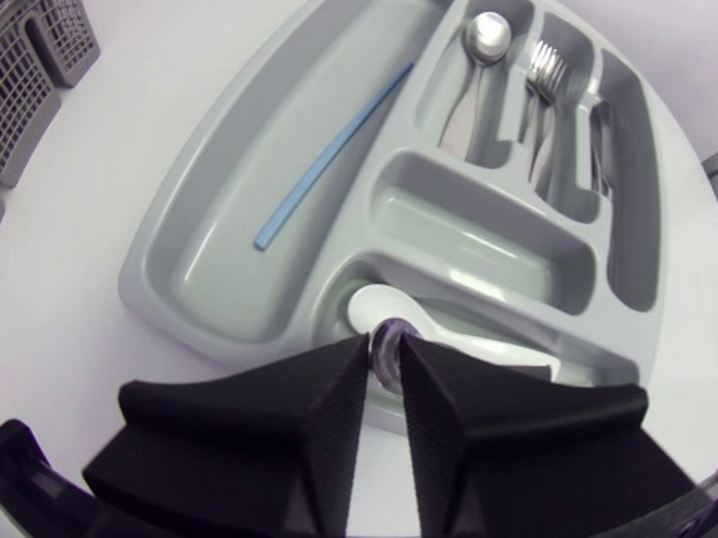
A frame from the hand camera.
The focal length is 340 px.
- How far is the blue stick at [331, 157] from where the picture was taken (inches)? Round it. Tell me briefly.
- Depth: 7 inches.
- Looking at this photo, what's the depth of pixel [617, 301] (inches)? Round it. Tell me briefly.
- Depth: 6 inches.
- Give the depth of pixel [675, 181] relative to the camera. (Unit: inches) Round it. Tell me briefly.
- 10 inches.
